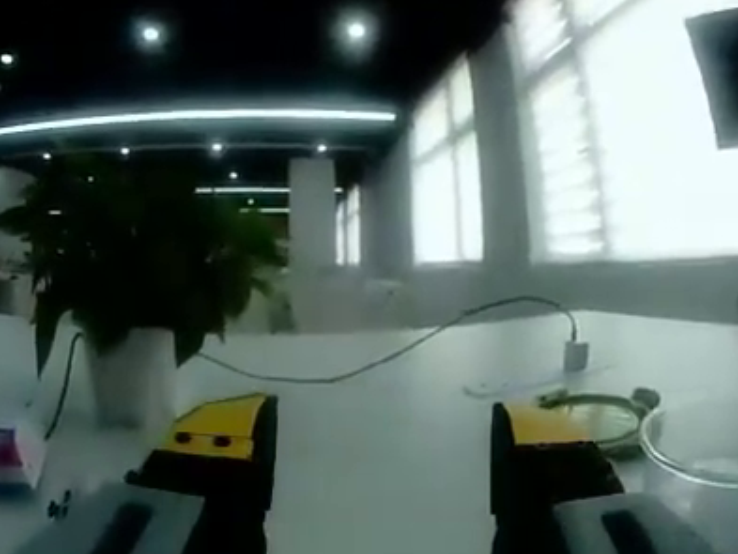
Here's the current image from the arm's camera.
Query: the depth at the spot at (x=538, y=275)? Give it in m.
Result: Depth: 2.21 m.
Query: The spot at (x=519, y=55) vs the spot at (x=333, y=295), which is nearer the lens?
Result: I'd say the spot at (x=333, y=295).
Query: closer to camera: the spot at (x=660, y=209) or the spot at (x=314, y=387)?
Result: The spot at (x=314, y=387) is in front.
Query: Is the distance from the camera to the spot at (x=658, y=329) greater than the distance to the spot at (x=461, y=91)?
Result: No
